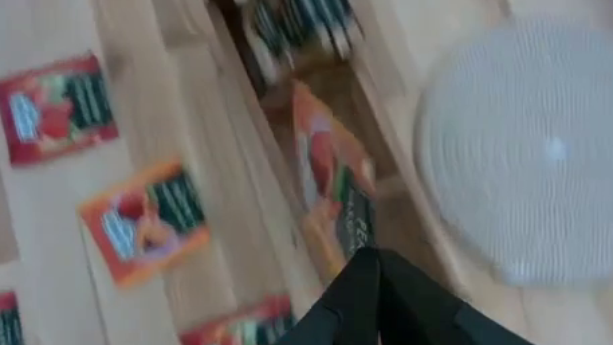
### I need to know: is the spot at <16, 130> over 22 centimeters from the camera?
Yes.

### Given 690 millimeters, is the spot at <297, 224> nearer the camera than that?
Yes.

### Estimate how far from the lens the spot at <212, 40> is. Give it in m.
About 0.329 meters.

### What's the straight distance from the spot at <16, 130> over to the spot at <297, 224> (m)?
That's roughly 0.206 meters.

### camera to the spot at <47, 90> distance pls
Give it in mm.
Around 320 millimeters.

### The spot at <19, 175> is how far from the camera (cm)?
Looks like 31.2 centimeters.

